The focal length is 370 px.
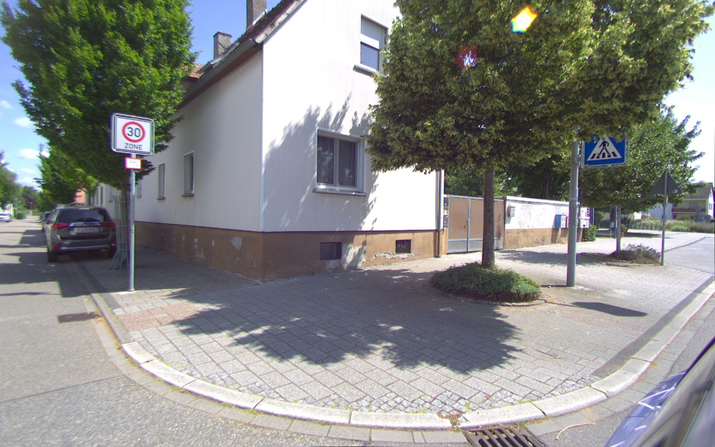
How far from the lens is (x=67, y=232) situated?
1088 centimetres

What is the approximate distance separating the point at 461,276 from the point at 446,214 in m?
5.03

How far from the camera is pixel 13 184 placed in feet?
236

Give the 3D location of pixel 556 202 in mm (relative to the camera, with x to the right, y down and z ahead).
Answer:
(9413, -748, 17118)

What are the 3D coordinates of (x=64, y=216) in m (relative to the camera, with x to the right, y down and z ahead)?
(-9.01, -0.07, 11.58)

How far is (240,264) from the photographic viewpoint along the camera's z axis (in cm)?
826

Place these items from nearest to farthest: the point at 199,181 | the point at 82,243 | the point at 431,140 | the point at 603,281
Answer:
the point at 431,140 → the point at 603,281 → the point at 199,181 → the point at 82,243

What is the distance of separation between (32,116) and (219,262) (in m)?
5.39

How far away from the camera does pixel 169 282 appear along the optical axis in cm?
753

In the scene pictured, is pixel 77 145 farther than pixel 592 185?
No

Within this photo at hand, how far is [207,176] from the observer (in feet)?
32.1

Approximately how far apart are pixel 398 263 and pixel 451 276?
9.75 ft

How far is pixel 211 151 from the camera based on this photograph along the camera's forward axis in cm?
954

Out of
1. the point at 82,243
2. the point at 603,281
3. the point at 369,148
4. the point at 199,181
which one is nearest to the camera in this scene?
the point at 369,148

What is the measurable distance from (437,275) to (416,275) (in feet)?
3.43

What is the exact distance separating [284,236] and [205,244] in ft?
11.3

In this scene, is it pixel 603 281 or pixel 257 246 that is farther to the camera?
pixel 603 281

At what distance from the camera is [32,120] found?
8.60 metres

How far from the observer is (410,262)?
32.3 ft

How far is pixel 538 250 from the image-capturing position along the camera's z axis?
13.8 metres

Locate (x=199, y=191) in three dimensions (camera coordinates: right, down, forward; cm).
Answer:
(-425, -73, 1026)

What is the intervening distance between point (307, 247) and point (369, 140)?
2.61m

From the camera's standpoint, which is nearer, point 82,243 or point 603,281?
point 603,281
